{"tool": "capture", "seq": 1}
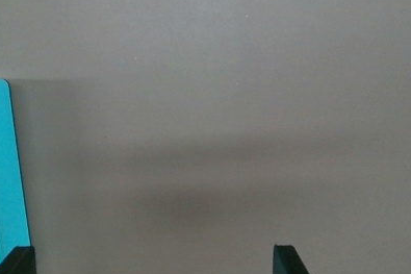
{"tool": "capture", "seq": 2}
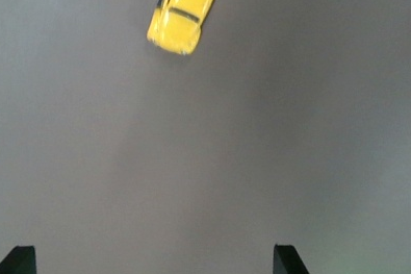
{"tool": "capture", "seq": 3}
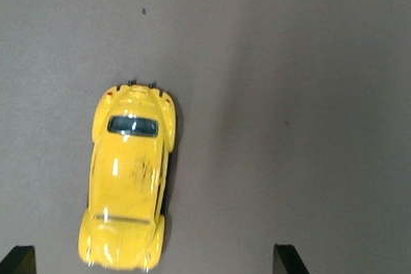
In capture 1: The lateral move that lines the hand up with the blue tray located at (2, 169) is 9 inches left.
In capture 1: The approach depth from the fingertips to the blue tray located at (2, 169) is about 15 inches.
